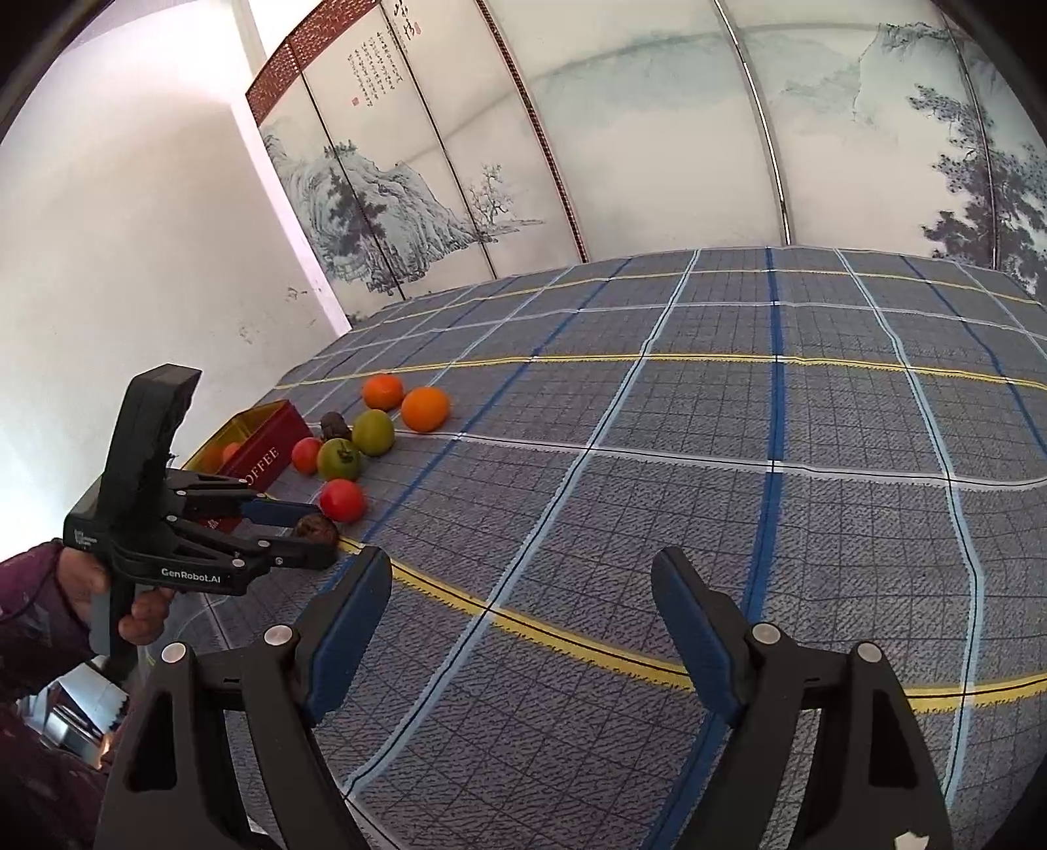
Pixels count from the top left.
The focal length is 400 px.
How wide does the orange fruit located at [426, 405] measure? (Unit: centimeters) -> 3.9
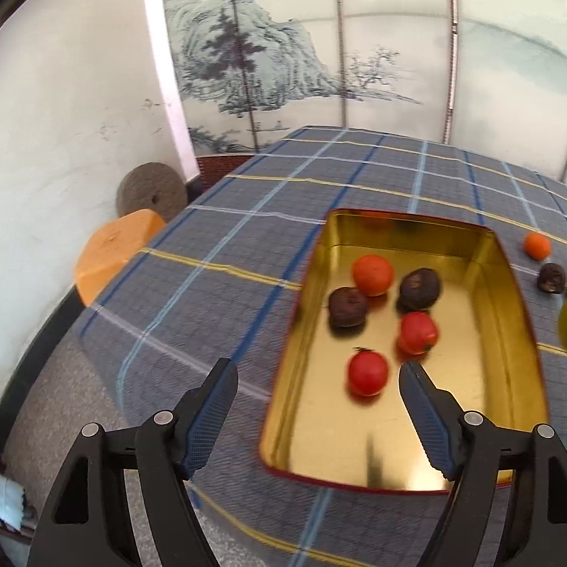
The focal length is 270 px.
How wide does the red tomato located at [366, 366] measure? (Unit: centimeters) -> 2.8
